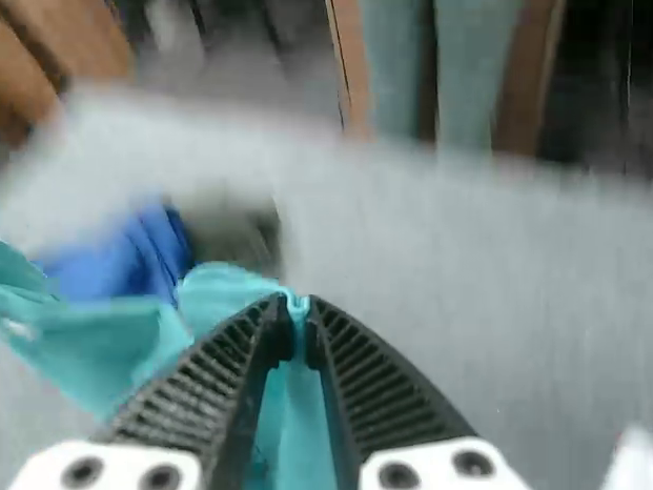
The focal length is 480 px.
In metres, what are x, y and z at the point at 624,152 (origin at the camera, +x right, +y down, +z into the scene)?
(0.797, -0.247, 1.287)

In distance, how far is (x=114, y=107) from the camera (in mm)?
761

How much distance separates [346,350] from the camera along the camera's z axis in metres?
0.111

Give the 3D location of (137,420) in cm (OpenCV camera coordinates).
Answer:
(-3.4, 3.2, 8.7)

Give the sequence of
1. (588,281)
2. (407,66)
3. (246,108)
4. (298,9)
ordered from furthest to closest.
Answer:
(298,9), (246,108), (407,66), (588,281)

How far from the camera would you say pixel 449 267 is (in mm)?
452

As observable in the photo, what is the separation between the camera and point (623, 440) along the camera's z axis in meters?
0.339

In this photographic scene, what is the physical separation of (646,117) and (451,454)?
1.581 meters

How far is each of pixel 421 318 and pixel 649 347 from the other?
0.174 m

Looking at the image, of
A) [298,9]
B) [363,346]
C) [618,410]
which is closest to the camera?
[363,346]

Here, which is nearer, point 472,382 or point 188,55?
point 472,382

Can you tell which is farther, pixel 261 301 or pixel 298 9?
pixel 298 9

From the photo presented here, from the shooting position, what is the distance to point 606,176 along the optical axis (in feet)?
4.123

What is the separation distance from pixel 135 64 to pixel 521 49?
1.689 meters

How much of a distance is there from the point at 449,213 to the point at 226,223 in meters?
0.226

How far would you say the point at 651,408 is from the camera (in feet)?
1.136

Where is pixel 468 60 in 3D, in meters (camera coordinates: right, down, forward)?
(0.260, -0.338, 0.875)

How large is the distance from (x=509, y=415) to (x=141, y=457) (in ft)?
1.146

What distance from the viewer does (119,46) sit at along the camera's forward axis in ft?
6.346

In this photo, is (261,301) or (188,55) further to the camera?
(188,55)

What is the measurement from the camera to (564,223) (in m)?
0.451

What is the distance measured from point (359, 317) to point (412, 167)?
191 mm

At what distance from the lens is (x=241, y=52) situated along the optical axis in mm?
2007
